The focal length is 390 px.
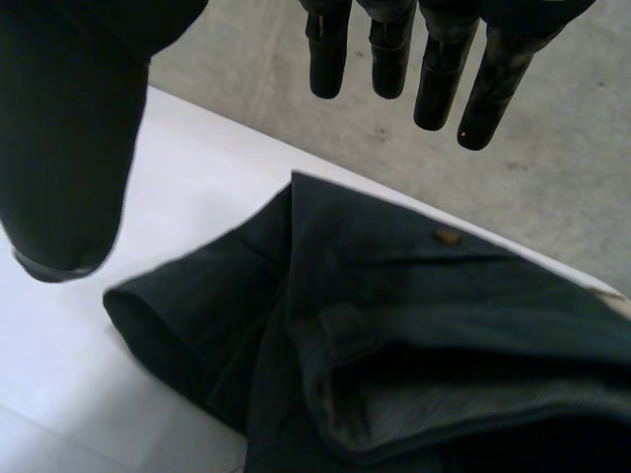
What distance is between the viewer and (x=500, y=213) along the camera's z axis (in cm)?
61.3

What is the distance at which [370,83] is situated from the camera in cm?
58.4

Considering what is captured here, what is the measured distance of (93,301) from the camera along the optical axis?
21.2 centimetres

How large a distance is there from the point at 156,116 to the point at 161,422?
451mm

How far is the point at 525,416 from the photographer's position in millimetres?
122

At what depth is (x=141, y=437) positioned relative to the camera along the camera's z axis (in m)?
0.16

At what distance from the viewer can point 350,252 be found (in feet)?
0.63

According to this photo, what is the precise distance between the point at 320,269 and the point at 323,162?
46.8 cm

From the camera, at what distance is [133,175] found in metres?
0.35

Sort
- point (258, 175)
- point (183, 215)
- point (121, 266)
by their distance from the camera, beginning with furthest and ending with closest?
point (258, 175) → point (183, 215) → point (121, 266)

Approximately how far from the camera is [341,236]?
0.20m

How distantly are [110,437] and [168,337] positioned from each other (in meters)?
0.05

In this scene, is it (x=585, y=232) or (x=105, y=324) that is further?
(x=585, y=232)

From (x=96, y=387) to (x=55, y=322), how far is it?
0.146ft

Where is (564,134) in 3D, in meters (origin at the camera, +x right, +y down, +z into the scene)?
(0.362, -0.142, 0.551)

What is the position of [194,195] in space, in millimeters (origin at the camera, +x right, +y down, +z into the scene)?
(-108, -35, 358)

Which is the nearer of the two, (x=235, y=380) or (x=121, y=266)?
(x=235, y=380)

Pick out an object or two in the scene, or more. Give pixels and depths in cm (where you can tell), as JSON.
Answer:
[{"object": "small round metal stud", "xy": [448, 236], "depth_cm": 20.7}, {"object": "garment", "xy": [414, 324]}]
